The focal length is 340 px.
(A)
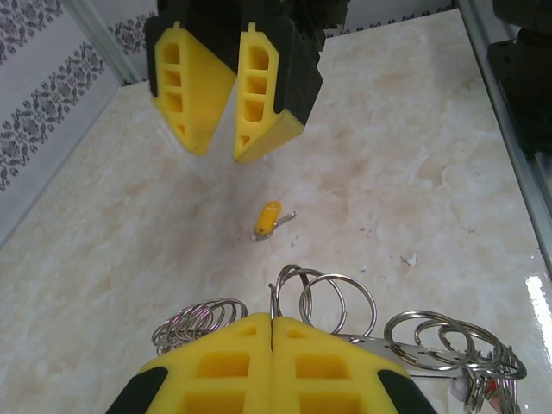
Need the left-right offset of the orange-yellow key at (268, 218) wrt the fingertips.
0.5 centimetres left
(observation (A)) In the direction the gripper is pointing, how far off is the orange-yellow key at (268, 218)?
~27.6 centimetres
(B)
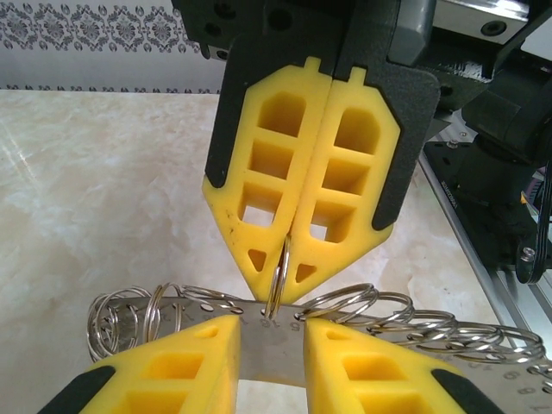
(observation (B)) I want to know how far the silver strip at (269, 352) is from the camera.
~10.4 centimetres
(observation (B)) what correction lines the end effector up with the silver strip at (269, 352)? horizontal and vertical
0.1 centimetres left, 1.3 centimetres down
